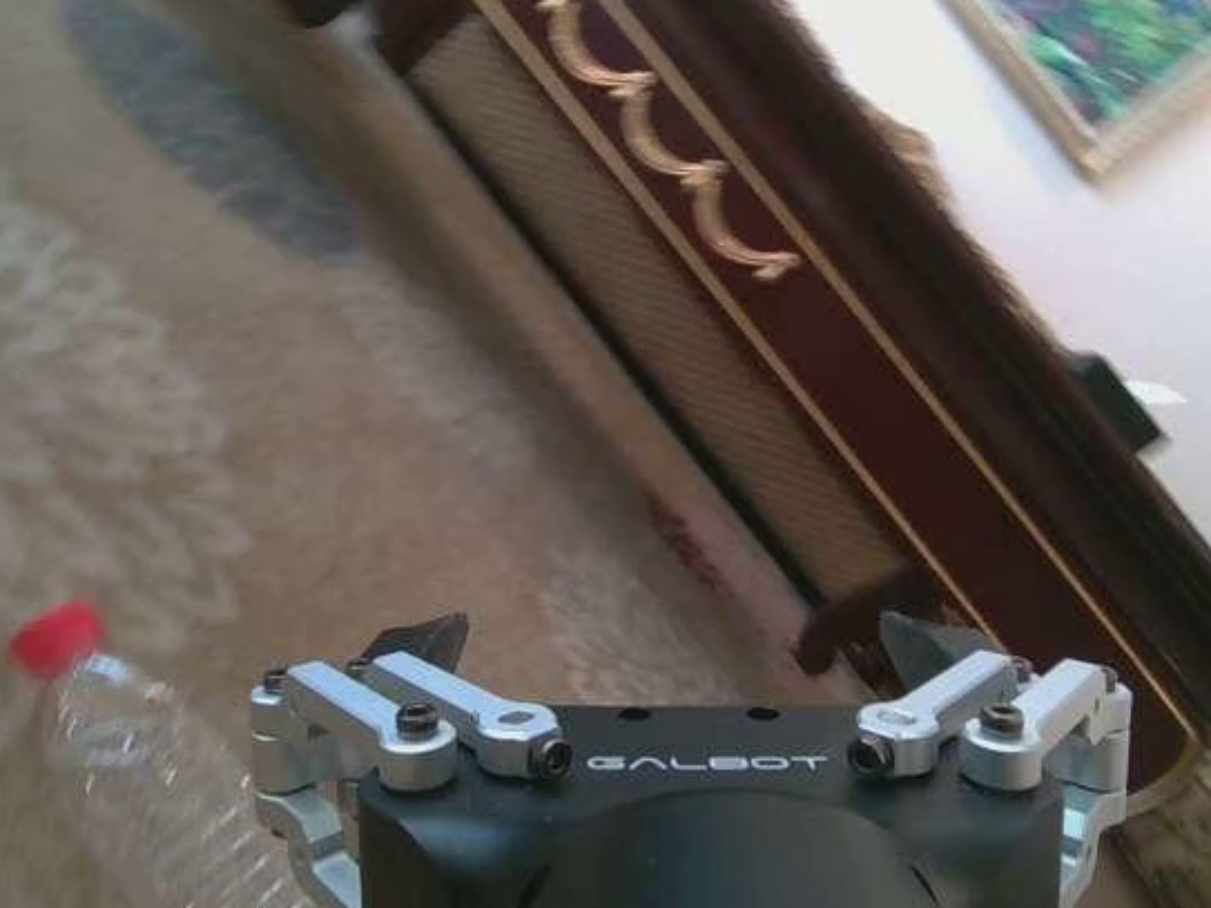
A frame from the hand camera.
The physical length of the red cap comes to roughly 39 mm.
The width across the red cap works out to 26 mm.
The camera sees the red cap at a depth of 376 mm.
